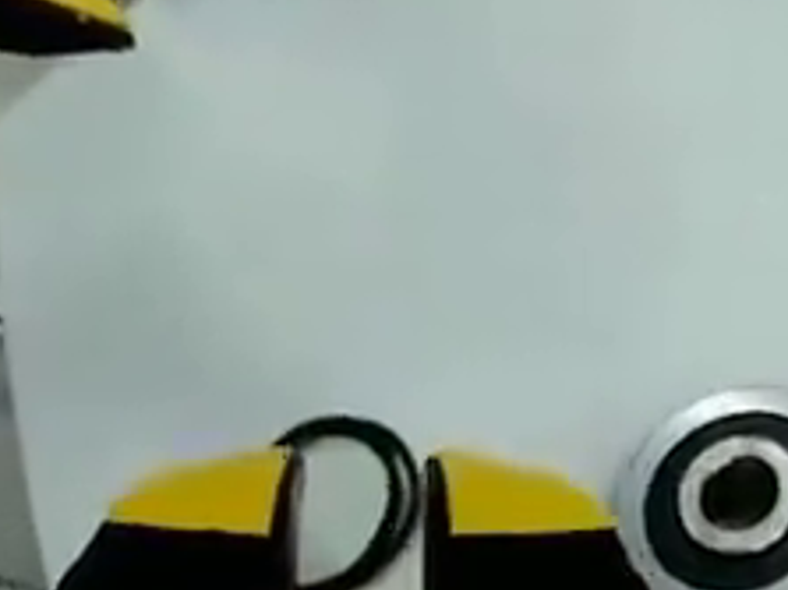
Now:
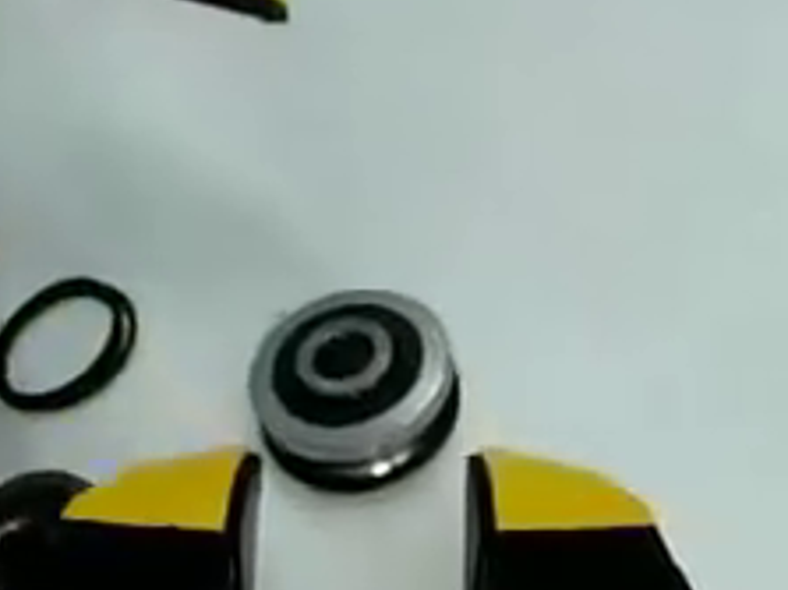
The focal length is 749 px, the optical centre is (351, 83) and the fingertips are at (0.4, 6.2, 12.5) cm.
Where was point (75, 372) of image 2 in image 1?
[363, 544]
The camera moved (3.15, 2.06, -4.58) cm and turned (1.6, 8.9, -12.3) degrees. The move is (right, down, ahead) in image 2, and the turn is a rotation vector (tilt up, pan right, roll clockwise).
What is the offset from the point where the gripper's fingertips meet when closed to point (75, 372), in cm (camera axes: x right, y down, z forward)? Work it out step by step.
In image 1: (363, 544)
Lens distortion: too large to triangulate
Depth by eye ≈ 17.9 cm
Right of the camera ≈ -7.3 cm
Down from the camera ≈ 7.7 cm
From the fingertips = (right, down, depth) − fingertips = (-7.3, 7.7, 17.9) − (0.4, 6.2, 12.5) = (-7.7, 1.5, 5.4) cm
Is that point where the fingertips would close? no
